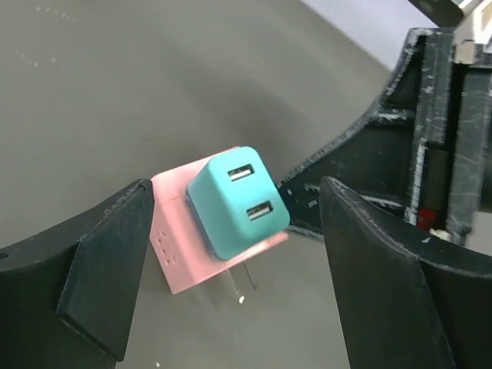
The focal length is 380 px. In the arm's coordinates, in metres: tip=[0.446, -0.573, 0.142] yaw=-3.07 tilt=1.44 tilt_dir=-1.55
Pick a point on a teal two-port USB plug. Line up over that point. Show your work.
Teal two-port USB plug: pixel (237, 201)
Where the gripper would land: (209, 218)
Offset right in the image ≈ 0.010 m
Offset up in the image ≈ 0.004 m
Image right, in the arm's axes = (cos(yaw), sin(yaw)) = (cos(-3.07), sin(-3.07)) = (-0.997, -0.072)
Image up, in the arm's axes = (-sin(yaw), cos(yaw)) = (0.072, -0.997)
Move = offset right × image right + offset up × image up = 0.010 × (-0.997, -0.072) + 0.004 × (0.072, -0.997) = (-0.010, -0.005) m
Target = tip + move = (0.446, -0.573) + (-0.010, -0.005) = (0.436, -0.578) m
Length of the move = √((-0.010)² + (-0.005)²) = 0.011 m
Lined up to begin with (within 0.02 m)? 0.011 < 0.02, so yes
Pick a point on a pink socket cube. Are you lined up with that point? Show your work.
Pink socket cube: pixel (179, 249)
Where the gripper would land: (209, 218)
Offset right in the image ≈ -0.008 m
Offset up in the image ≈ -0.009 m
Image right, in the arm's axes = (cos(yaw), sin(yaw)) = (cos(-3.07), sin(-3.07)) = (-0.997, -0.072)
Image up, in the arm's axes = (-sin(yaw), cos(yaw)) = (0.072, -0.997)
Move = offset right × image right + offset up × image up = -0.008 × (-0.997, -0.072) + (-0.009) × (0.072, -0.997) = (0.007, 0.010) m
Target = tip + move = (0.446, -0.573) + (0.007, 0.010) = (0.453, -0.563) m
Length of the move = √(0.007² + 0.010²) = 0.012 m
Lined up (within 0.02 m)? 0.012 < 0.02, so yes
